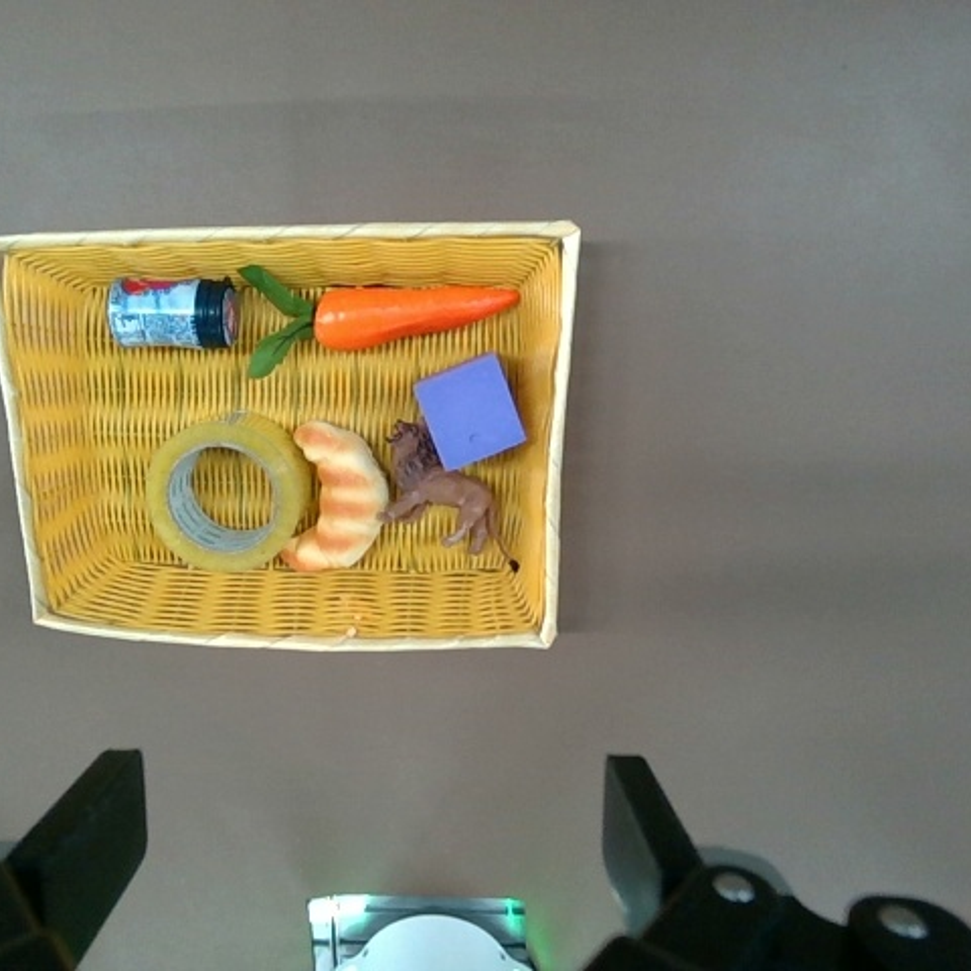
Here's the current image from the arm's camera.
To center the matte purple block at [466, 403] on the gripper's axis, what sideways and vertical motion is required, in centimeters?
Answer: 3.6 centimeters right, 7.4 centimeters up
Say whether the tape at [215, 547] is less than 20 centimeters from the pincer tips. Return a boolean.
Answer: false
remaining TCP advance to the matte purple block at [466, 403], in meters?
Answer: 0.371 meters
